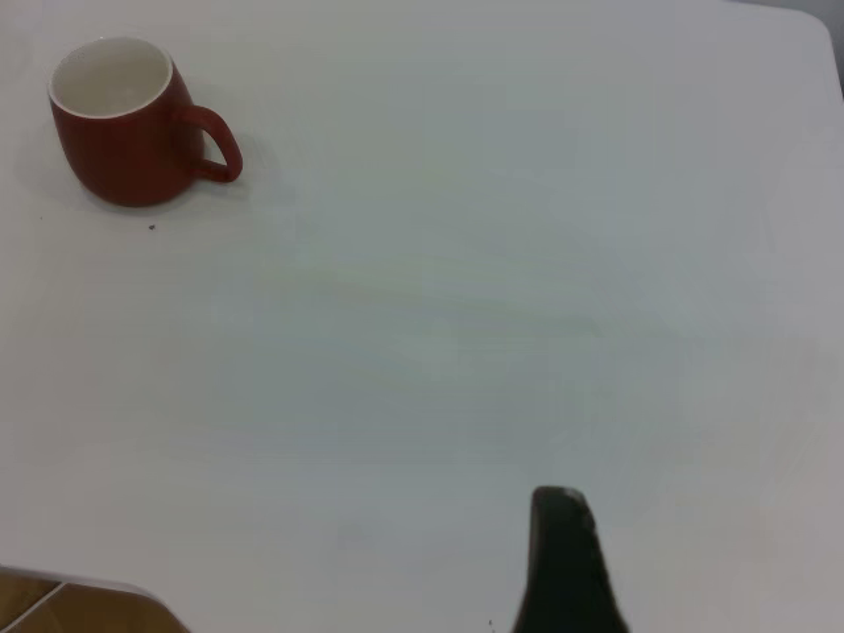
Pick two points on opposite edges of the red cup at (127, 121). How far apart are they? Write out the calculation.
Physical size ≈ 8.8 cm
Edges: (61, 141), (192, 102)
Size in pixels = sqrt((192 - 61)^2 + (141 - 102)^2) = 137 px
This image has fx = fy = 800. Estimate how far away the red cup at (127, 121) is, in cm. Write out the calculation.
Distance from the camera = focal length * physical size / size in pixels = 800 * 8.8 / 137 = 51.4 cm
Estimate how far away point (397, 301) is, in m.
0.549
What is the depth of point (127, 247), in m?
0.569
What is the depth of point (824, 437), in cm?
50.3
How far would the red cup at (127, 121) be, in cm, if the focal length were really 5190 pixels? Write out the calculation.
Distance from the camera = focal length * physical size / size in pixels = 5190 * 8.8 / 137 = 333.4 cm
